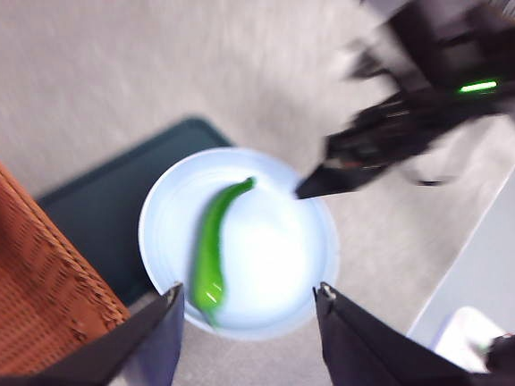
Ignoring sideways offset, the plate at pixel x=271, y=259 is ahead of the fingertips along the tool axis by 308 mm.
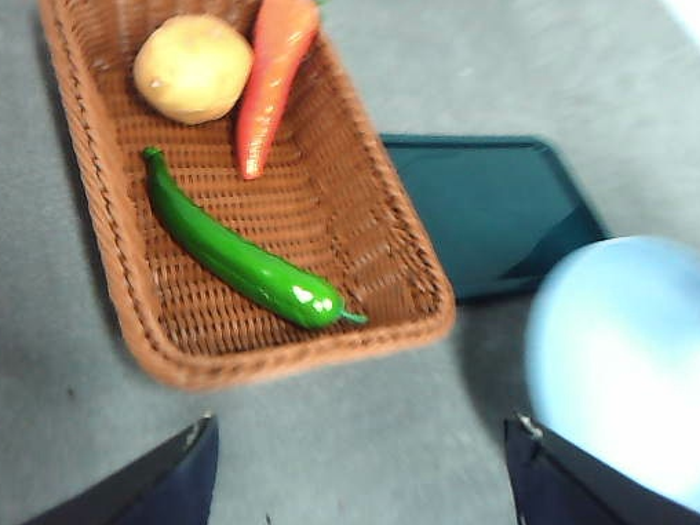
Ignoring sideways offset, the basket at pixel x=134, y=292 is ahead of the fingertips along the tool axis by 173 mm.
